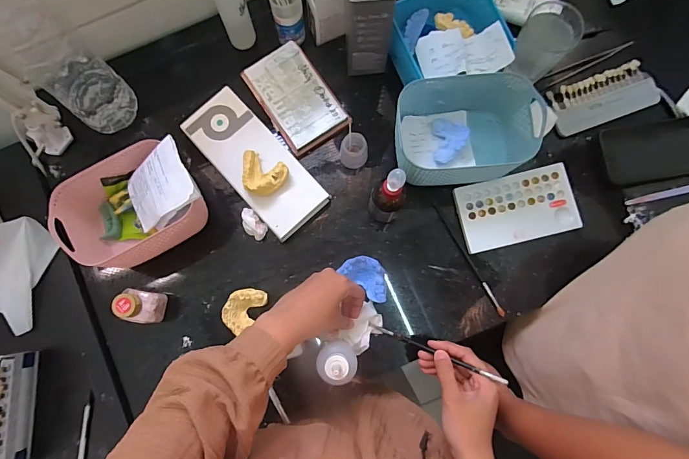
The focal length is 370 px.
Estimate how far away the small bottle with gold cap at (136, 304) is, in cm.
48.1
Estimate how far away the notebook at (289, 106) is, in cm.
53.0
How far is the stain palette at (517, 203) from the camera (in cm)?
50.6
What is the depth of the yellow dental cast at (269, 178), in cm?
48.9
